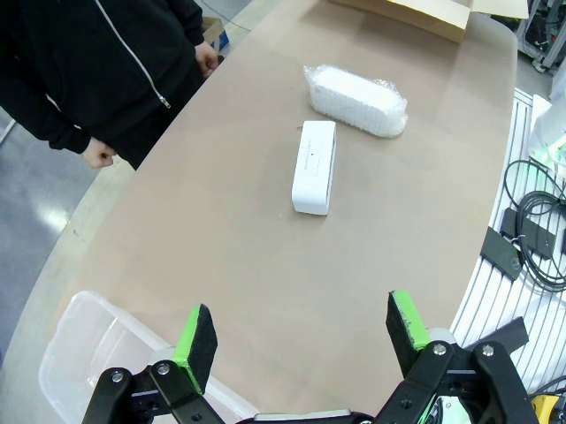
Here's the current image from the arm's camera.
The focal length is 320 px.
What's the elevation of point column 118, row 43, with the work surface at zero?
It's 0.14 meters up.
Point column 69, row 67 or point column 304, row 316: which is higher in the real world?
Point column 69, row 67 is higher.
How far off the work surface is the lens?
It's 0.46 meters up.
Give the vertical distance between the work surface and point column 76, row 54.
It's 0.18 meters up.
